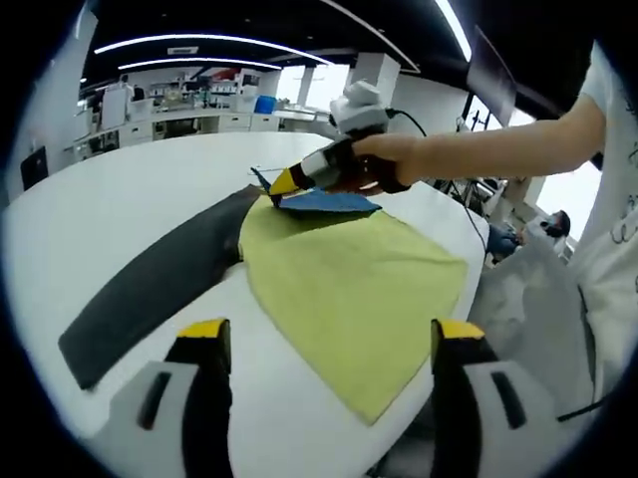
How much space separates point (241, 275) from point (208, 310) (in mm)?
66

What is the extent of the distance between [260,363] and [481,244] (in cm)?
63.3

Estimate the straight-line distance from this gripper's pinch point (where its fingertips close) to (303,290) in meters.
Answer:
0.128

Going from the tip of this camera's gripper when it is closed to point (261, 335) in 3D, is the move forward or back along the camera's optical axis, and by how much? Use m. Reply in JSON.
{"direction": "forward", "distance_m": 0.064}

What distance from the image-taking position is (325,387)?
0.515 feet

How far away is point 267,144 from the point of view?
2.651 ft

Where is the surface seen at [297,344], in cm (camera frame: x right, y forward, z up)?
(-3.1, 19.0, -11.1)

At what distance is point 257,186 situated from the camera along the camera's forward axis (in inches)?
17.29

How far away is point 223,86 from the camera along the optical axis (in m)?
4.363

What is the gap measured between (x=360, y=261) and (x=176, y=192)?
0.399m

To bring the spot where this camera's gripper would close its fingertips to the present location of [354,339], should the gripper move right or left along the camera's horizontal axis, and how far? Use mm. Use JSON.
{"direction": "right", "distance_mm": 30}

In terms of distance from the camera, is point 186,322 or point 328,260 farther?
point 328,260

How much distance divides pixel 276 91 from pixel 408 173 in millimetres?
7613

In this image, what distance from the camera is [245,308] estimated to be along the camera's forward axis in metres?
0.210

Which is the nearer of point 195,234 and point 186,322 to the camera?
point 186,322

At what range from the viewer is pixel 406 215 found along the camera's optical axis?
1.696 feet

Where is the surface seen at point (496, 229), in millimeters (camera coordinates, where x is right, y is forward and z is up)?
(1457, 1393, 38)

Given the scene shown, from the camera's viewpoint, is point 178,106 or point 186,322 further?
point 178,106

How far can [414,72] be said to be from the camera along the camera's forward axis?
13.038 ft

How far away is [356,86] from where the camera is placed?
0.226 m

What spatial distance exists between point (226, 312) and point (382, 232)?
315mm

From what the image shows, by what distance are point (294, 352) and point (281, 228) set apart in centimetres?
20.6

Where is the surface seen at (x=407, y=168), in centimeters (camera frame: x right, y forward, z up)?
(9.8, 24.0, 8.1)

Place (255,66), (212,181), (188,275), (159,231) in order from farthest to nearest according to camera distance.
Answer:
(255,66) > (212,181) > (159,231) > (188,275)

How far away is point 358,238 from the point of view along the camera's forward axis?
0.370 metres

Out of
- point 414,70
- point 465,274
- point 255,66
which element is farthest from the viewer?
point 255,66

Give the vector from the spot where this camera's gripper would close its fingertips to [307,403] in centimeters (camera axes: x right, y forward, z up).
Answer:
(-1.6, 1.6, -9.9)
